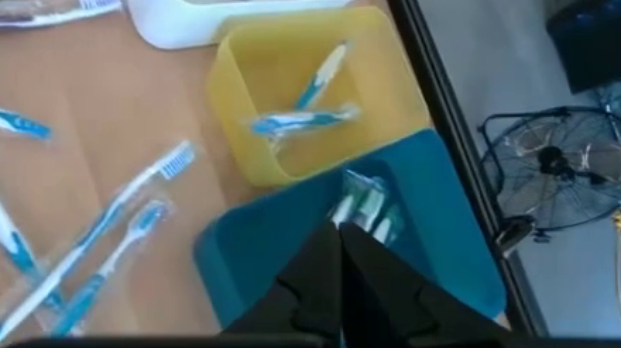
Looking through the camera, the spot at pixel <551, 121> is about 178cm away.
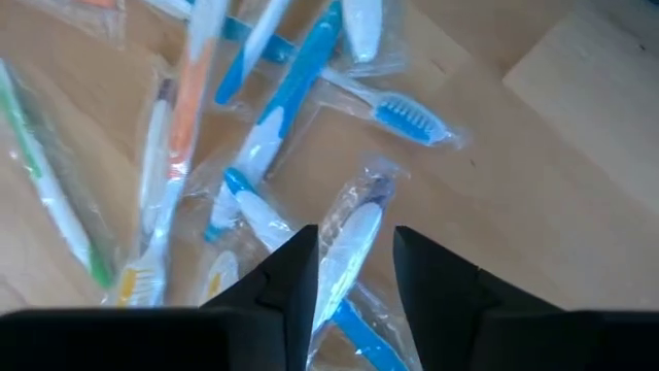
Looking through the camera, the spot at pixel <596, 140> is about 13cm away.
